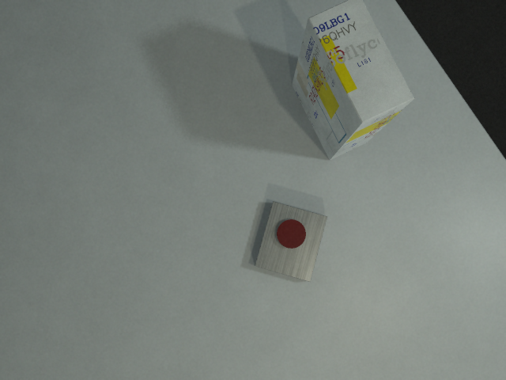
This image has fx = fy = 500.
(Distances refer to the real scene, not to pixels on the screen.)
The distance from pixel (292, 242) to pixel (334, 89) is 6.9 inches.
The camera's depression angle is 83 deg.
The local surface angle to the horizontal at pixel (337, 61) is 0 deg.
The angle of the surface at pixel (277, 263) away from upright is 90 deg.
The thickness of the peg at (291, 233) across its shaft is 1.2 inches.
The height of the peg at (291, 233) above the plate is 0.3 inches.
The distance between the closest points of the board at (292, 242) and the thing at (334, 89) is 2.5 inches.
